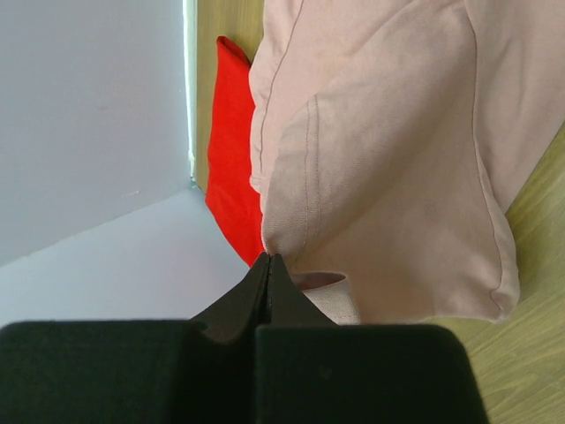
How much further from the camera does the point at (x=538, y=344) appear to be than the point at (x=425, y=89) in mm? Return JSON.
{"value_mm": 69}

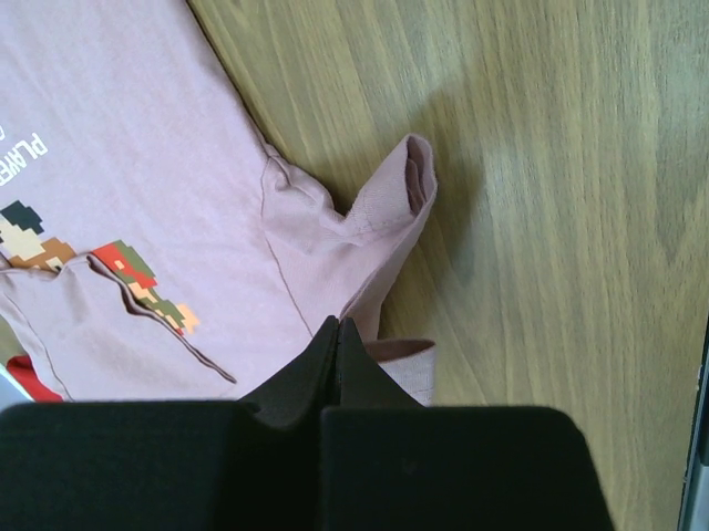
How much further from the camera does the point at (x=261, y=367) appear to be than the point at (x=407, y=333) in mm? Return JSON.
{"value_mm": 70}

